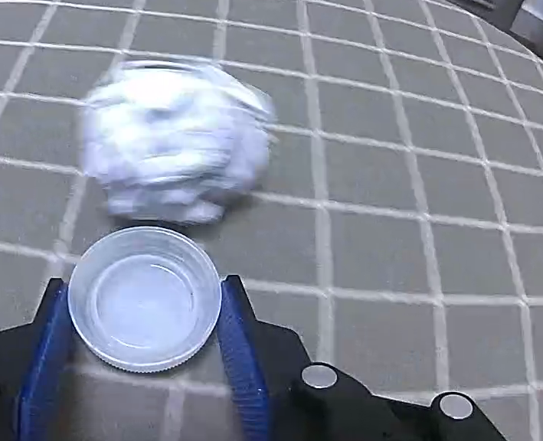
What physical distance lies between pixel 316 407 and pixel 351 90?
14.9 cm

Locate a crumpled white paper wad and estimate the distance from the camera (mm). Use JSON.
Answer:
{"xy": [179, 151], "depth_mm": 119}

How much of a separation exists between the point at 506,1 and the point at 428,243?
0.911 meters

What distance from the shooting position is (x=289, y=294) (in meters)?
0.141

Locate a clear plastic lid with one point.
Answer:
(144, 308)

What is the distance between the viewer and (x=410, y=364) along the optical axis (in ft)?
0.452

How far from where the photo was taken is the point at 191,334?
0.123 m

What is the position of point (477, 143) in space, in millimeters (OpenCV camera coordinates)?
(97, -31, 200)

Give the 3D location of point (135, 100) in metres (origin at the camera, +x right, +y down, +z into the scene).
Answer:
(-0.036, -0.032, 0.120)

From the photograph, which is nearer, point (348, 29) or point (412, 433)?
point (412, 433)

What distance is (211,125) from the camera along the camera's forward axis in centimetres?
12.2

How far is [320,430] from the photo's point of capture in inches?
3.00

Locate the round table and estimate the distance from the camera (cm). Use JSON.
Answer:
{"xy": [451, 186], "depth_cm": 18.1}

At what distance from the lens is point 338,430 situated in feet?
0.239

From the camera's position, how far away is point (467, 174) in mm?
187

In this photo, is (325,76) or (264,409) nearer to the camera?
(264,409)

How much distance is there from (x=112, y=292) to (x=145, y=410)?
35 mm

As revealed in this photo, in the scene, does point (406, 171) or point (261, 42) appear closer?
point (406, 171)

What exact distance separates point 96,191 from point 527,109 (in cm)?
22.3

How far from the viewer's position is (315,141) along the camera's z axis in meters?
0.177
